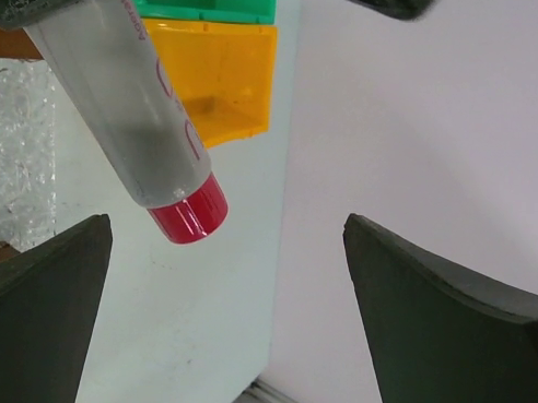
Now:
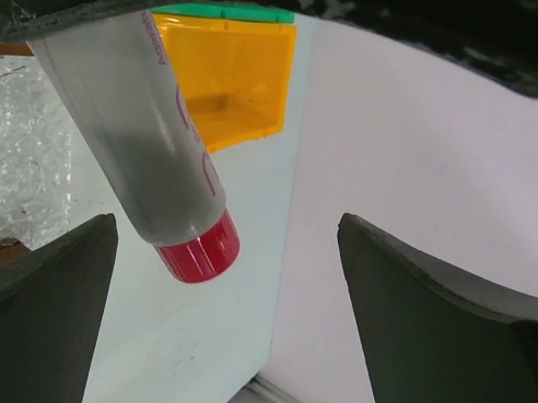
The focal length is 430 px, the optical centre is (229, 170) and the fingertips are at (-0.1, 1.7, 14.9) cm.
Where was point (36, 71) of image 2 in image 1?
[17, 73]
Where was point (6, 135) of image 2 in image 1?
out of view
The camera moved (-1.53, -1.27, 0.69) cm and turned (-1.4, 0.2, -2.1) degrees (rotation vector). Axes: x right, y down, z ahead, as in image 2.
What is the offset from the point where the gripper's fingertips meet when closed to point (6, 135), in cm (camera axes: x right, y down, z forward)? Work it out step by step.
Match in image 1: out of view, so can't triangulate
Depth by eye ~ 32.8 cm
Right of the camera ~ -17.2 cm
Down from the camera ~ -2.7 cm
From the fingertips = (right, down, depth) - fingertips = (-17.2, -2.7, 32.8) - (-0.1, 1.7, 14.9) = (-17.1, -4.4, 17.9) cm
Between the fingers? no
